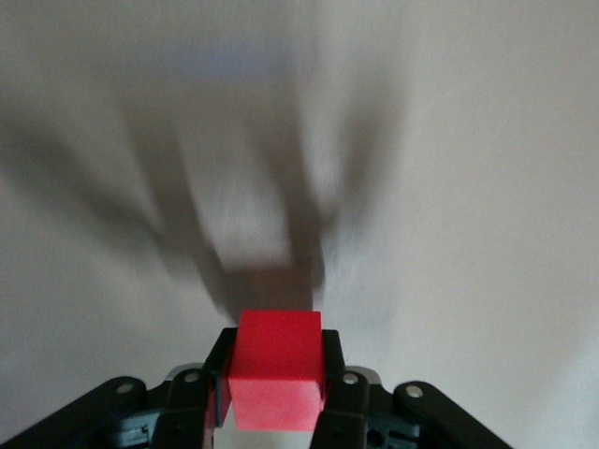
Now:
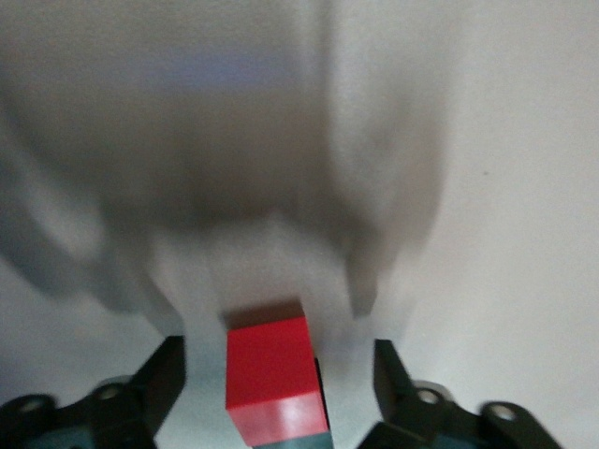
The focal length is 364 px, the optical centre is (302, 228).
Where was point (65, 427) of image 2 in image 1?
on the gripper
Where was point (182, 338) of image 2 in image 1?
on the gripper
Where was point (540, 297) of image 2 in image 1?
hidden
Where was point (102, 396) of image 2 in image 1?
on the gripper
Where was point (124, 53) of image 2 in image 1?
[132, 340]
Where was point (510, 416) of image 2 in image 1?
on the gripper
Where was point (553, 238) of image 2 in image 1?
hidden
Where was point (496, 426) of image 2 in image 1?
on the gripper
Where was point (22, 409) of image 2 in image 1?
on the gripper
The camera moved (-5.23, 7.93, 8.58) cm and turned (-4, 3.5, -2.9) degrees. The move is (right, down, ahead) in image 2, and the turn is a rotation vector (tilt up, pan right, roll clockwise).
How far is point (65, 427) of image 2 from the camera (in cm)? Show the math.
Match in image 1: it moves with the camera, so can't triangulate
Depth ≈ 10.1 cm
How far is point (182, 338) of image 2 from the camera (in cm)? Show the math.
Match in image 1: it moves with the camera, so can't triangulate
Depth ≈ 15.1 cm
